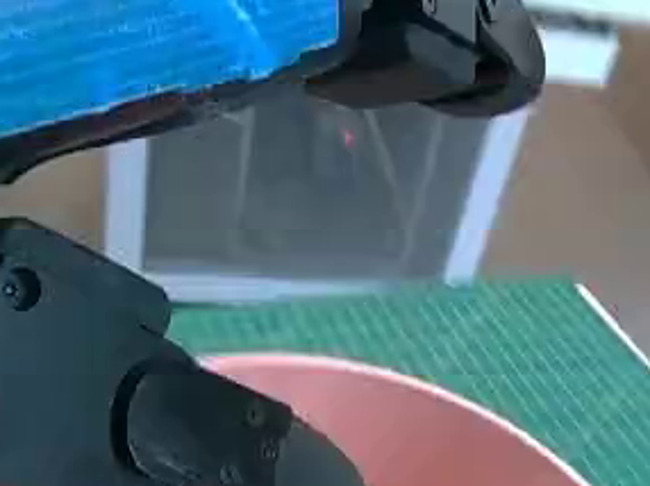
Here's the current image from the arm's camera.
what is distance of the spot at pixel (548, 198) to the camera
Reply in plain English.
Judging by eye, the spot at pixel (548, 198) is 231.2 centimeters from the camera.
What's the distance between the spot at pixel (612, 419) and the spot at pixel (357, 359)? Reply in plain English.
The estimated distance from the spot at pixel (357, 359) to the spot at pixel (612, 419) is 13.1 centimeters.
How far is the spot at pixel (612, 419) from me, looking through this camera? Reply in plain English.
The spot at pixel (612, 419) sits 43.6 centimeters from the camera.
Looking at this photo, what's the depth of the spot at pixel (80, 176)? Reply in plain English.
In this image, the depth of the spot at pixel (80, 176) is roughly 194.3 centimeters.
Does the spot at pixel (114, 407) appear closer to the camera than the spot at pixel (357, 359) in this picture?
yep
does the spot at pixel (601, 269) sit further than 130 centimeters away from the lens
yep
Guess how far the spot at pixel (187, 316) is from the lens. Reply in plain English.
From where the picture was taken, the spot at pixel (187, 316) is about 44.4 centimeters away.
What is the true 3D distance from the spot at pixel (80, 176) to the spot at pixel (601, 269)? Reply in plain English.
The vector from the spot at pixel (80, 176) to the spot at pixel (601, 269) has a length of 119.0 centimeters.
